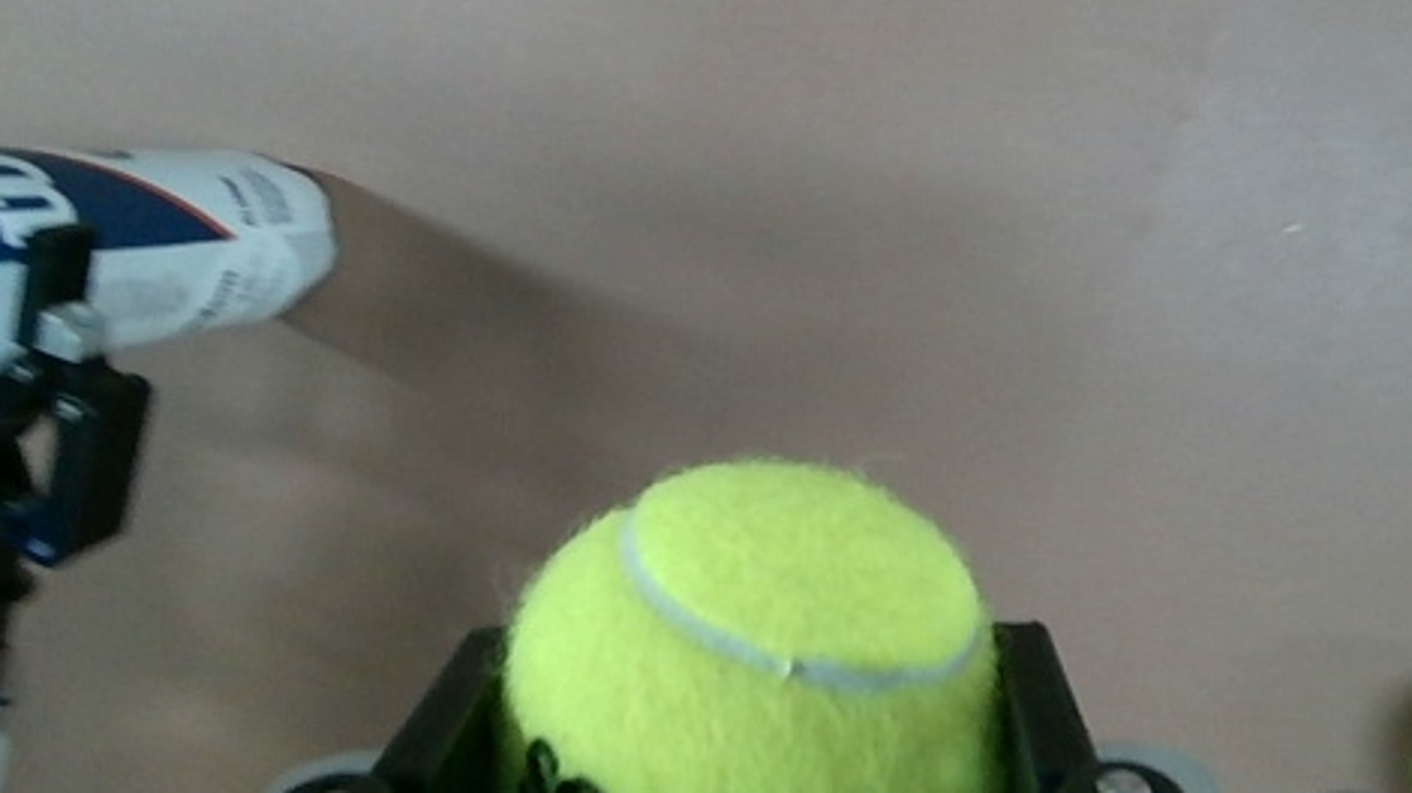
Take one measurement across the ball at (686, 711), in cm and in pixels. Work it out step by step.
True span: about 5.6 cm
Edge pixels: (506, 711), (1004, 711)
Span in the image = 1004 - 506 = 498 px
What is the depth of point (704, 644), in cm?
12.2
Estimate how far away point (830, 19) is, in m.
0.488
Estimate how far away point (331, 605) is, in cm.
54.3
